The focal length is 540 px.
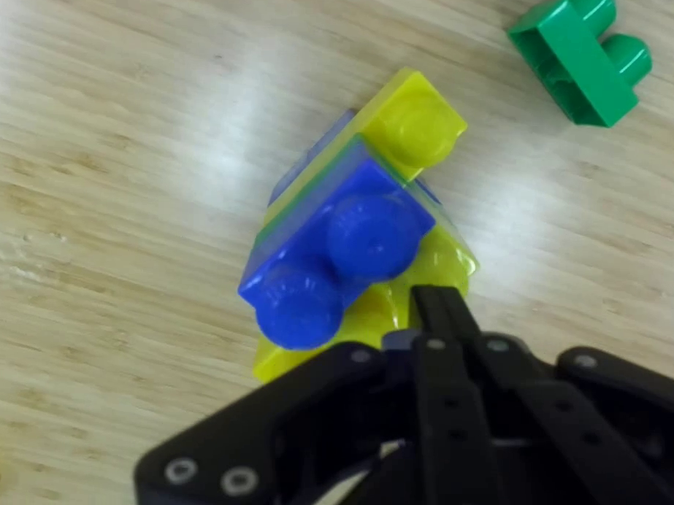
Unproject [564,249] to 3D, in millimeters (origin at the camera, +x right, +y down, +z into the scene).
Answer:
(134, -2, 313)

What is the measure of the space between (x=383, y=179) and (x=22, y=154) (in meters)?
0.22

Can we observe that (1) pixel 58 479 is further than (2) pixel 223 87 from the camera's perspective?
Yes

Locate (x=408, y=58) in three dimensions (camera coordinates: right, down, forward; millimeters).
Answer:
(36, -98, 270)

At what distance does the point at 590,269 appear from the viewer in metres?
0.32

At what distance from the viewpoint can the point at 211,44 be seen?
26.7 cm

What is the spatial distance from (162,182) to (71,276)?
0.08 meters

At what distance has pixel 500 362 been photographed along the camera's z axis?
0.392 ft

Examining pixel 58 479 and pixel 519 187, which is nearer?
pixel 519 187

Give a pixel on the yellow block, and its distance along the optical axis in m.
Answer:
[382,313], 0.190 m

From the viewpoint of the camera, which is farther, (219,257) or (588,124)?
(219,257)

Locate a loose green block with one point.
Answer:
(583, 62)

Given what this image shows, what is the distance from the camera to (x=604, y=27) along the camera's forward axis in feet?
0.80

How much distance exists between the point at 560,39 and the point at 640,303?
17.9 cm

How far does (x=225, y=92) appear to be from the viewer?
27.6cm

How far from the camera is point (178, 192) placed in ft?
0.97

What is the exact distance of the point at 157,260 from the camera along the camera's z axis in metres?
0.31

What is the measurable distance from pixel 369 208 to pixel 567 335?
0.23m

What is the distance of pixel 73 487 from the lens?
38.0 centimetres
